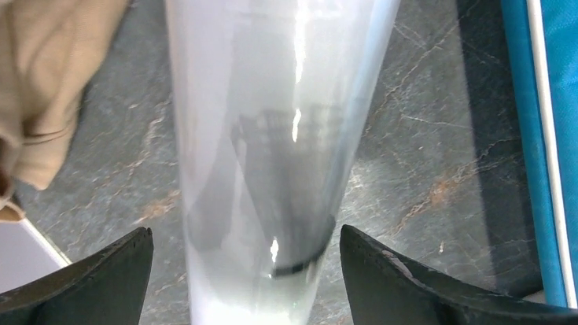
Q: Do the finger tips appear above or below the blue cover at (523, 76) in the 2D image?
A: The finger tips appear below the blue cover at (523, 76) in the 2D image.
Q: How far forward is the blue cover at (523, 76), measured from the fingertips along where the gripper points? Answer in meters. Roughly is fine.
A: It's 0.02 m.
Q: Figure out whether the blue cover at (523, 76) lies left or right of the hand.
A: Going by the photo, right.
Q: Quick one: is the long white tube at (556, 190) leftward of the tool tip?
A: nope
